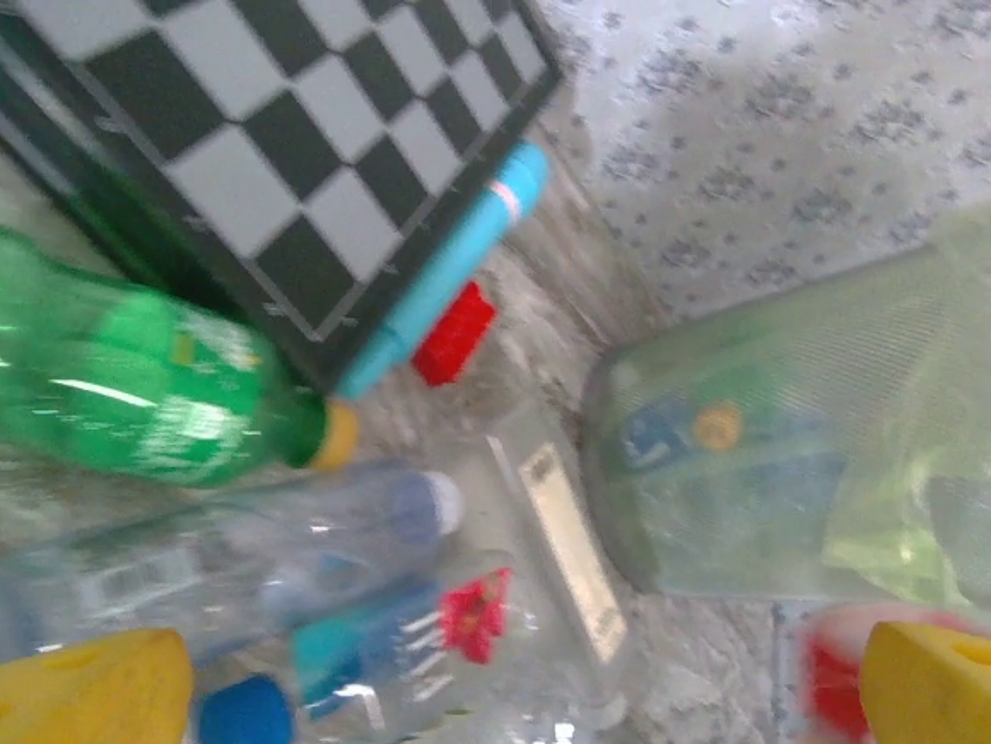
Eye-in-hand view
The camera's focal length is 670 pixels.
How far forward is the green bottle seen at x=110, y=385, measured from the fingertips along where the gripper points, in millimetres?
Around 103 mm forward.
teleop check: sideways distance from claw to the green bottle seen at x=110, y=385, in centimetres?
My estimate is 11.6 cm left.
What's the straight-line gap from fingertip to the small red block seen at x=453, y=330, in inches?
It measures 11.6 in.
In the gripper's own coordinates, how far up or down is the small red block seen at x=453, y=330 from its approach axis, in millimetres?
It's 49 mm down in the gripper's frame.
